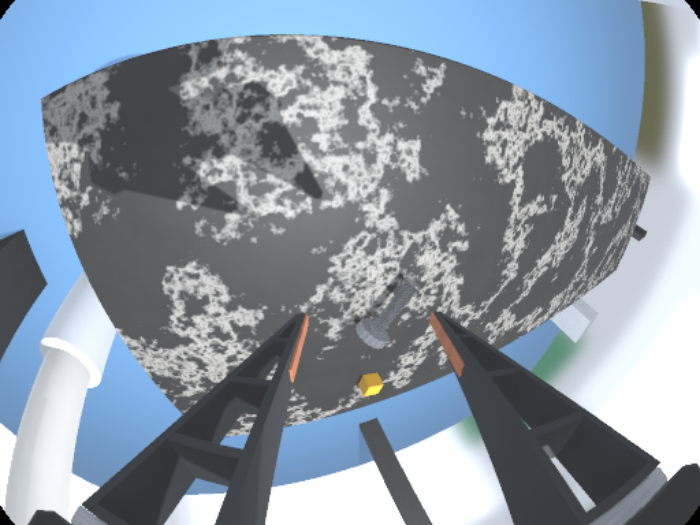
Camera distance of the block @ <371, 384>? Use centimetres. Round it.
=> 35 centimetres
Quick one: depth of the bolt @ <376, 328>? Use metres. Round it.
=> 0.27 metres
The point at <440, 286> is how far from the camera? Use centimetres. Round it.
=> 31 centimetres
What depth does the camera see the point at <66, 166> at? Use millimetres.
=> 106 millimetres
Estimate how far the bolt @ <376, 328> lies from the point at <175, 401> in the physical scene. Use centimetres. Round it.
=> 29 centimetres
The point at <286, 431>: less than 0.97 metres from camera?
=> Nope
